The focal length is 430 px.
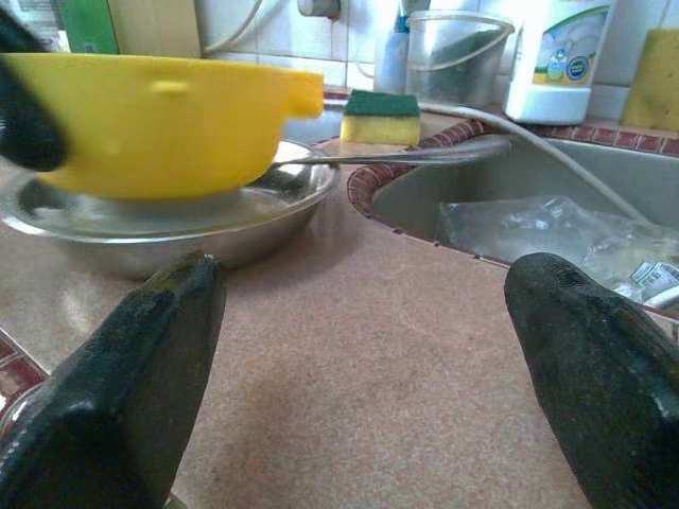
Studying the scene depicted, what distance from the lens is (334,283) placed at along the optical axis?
172 mm

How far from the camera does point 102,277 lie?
0.17m

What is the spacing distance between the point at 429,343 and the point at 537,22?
402mm

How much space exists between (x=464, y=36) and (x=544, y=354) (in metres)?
0.45

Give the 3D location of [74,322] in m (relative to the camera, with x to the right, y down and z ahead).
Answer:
(-0.094, 0.025, 0.150)

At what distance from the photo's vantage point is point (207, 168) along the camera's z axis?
154mm

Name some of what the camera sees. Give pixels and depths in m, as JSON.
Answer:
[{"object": "shallow steel dish", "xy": [228, 227], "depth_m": 0.155}]

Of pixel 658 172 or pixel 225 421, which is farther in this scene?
pixel 658 172

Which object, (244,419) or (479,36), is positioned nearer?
(244,419)

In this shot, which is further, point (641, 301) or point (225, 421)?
point (641, 301)

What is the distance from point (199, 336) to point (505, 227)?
391mm

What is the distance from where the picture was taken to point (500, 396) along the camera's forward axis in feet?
0.40

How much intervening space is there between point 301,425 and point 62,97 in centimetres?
12.8

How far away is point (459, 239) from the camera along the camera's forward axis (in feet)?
1.37

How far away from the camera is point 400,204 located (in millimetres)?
339

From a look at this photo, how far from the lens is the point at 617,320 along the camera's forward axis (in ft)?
0.22

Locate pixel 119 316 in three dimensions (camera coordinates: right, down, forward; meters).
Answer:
(-0.034, 0.010, 0.066)

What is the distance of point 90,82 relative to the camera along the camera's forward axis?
0.13 m
